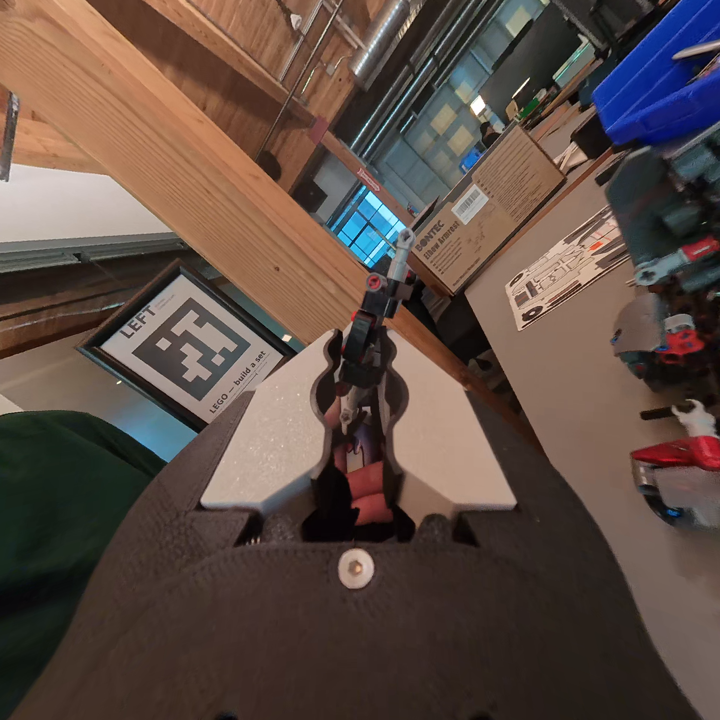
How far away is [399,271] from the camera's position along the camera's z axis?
0.14 meters

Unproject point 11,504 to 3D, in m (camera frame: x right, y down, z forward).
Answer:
(-0.250, 0.104, 0.217)

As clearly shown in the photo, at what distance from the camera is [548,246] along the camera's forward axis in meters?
0.43

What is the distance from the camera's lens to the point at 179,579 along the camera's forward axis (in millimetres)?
48

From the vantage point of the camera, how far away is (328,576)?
0.159 feet

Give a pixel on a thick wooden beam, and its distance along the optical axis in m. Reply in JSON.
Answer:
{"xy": [175, 156], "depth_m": 0.537}

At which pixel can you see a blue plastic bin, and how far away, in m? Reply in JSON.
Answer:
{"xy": [662, 78], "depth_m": 0.380}

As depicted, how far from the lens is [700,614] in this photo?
104 mm

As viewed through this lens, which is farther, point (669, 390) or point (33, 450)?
point (33, 450)

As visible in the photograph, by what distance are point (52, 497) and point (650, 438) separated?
402 mm

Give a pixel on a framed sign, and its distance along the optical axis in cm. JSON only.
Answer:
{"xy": [183, 342], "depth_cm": 59.9}

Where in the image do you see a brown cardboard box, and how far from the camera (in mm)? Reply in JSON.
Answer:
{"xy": [498, 218], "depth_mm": 572}

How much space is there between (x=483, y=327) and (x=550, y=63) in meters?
6.57

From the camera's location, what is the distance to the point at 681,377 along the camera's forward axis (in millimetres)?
148

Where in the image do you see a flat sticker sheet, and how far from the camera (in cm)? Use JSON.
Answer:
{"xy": [561, 280], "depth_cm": 33.6}

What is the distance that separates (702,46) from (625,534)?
1.840 ft

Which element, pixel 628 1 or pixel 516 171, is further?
pixel 628 1

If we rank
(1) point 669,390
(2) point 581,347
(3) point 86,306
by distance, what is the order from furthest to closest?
(3) point 86,306, (2) point 581,347, (1) point 669,390

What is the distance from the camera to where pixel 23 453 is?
25.2 centimetres

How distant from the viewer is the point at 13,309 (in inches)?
99.36

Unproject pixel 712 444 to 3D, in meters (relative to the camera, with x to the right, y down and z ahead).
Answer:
(0.108, 0.026, 0.092)

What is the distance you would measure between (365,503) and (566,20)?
6.75 metres
